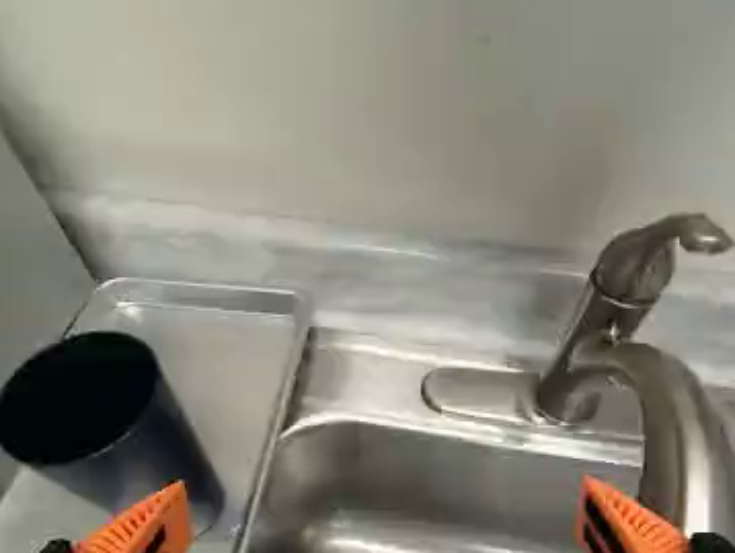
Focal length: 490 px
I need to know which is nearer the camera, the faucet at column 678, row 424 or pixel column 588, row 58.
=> the faucet at column 678, row 424
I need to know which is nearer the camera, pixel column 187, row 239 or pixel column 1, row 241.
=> pixel column 1, row 241
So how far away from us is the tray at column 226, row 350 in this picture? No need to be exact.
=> 50 centimeters
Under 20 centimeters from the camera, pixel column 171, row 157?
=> no
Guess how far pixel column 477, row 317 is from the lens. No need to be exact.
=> 51 centimeters
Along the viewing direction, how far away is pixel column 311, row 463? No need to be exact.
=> 47 centimeters
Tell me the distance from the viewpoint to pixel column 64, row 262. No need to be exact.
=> 49 centimeters
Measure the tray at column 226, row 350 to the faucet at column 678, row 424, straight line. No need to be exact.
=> 41 centimeters
